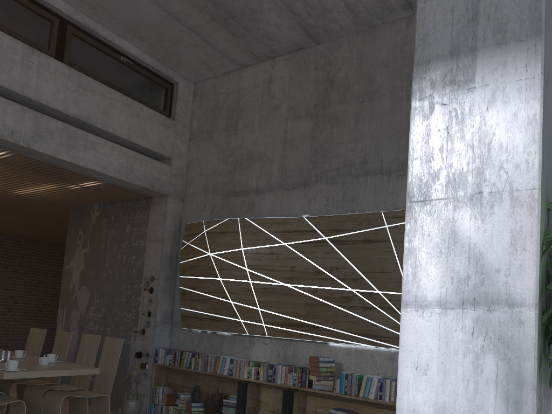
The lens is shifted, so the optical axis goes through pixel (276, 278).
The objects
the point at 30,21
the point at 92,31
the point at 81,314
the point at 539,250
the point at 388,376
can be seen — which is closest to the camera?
the point at 539,250

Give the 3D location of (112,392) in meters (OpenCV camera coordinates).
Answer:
(-2.47, 1.73, 7.16)

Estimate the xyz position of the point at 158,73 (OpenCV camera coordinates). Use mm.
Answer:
(-1711, -2994, 6897)

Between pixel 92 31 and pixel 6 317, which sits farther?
pixel 6 317

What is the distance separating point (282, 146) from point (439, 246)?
5021 millimetres

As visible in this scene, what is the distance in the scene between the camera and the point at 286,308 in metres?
5.80

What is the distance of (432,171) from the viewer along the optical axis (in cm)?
158

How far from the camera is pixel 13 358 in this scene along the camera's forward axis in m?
5.43

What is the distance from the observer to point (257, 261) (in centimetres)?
600

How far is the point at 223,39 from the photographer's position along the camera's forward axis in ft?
20.2

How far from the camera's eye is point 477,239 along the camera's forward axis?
1474mm

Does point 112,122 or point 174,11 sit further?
point 112,122

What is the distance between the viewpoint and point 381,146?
214 inches

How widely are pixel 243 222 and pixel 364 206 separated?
1604 millimetres

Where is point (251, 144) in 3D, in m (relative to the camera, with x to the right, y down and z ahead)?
(-0.34, -1.87, 6.58)

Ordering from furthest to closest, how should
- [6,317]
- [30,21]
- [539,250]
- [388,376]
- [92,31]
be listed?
[6,317]
[92,31]
[30,21]
[388,376]
[539,250]

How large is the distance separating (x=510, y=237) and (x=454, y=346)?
37cm

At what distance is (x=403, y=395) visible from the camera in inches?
61.1

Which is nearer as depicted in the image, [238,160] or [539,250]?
[539,250]

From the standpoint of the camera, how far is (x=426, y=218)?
5.17 ft

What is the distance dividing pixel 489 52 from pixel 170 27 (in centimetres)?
549

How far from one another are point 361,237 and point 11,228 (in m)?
9.30

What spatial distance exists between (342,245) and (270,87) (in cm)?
258
